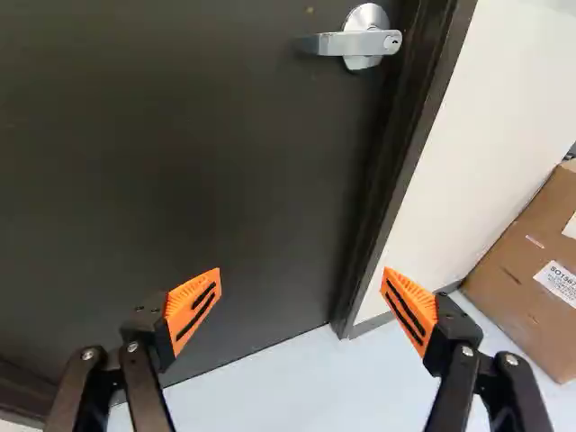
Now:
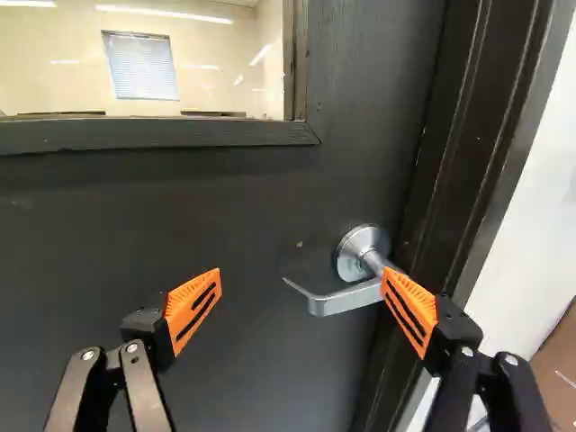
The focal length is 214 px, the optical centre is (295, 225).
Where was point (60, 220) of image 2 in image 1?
out of view
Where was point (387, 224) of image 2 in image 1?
[387, 7]
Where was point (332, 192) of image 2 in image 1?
out of view
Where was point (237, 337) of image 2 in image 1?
[260, 105]
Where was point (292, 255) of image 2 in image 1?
[303, 24]
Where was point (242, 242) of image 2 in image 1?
out of view
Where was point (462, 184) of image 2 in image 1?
out of view
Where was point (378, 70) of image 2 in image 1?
out of view
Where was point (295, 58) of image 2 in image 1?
out of view
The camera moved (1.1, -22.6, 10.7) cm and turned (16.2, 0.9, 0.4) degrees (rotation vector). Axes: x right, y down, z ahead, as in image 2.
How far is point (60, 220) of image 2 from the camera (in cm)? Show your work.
Match in image 1: out of view, so can't triangulate
Depth ≈ 16.2 cm
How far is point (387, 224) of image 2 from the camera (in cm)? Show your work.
Match in image 1: (387, 7)
Lens distortion: small
With the camera's turn undone = (387, 7) rotated by (-16.2, -0.9, -0.4) degrees = (364, 105)
Shift in y = 105 − 224 = -119 px
Pixels from centre = 105 − 225 = -120 px
Depth = (focal length × move down − pixels from centre × move ahead) / shift = (214 × (-22.6) − (-120) × 10.7) / (-119) = (-4836.4 − (-1284)) / (-119) = -3552.4 / (-119) = 29.9 cm
